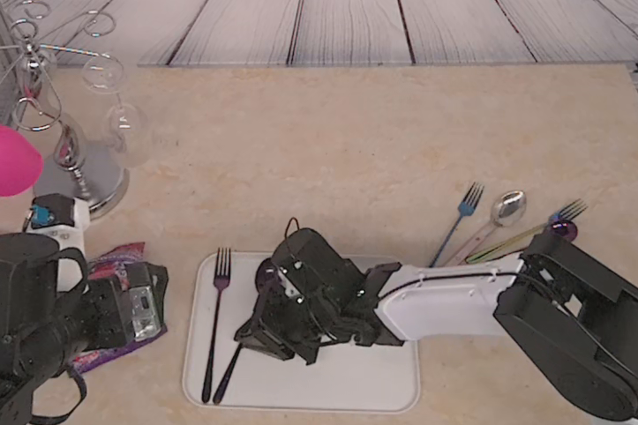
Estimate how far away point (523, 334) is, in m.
0.514
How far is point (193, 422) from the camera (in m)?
0.839
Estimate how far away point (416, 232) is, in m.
1.012
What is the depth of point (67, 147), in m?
0.996
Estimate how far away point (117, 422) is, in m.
0.843
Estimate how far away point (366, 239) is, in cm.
101.0
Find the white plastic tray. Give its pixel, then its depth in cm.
(339, 375), 86.2 cm
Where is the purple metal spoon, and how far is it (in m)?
(223, 382), 0.865 m
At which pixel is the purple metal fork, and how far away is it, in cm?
(221, 258), 97.4 cm
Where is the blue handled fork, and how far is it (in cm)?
(468, 204), 104.7 cm
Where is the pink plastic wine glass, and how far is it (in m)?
(3, 159), 0.878 m
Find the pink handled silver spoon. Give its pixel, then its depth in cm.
(508, 208), 101.7 cm
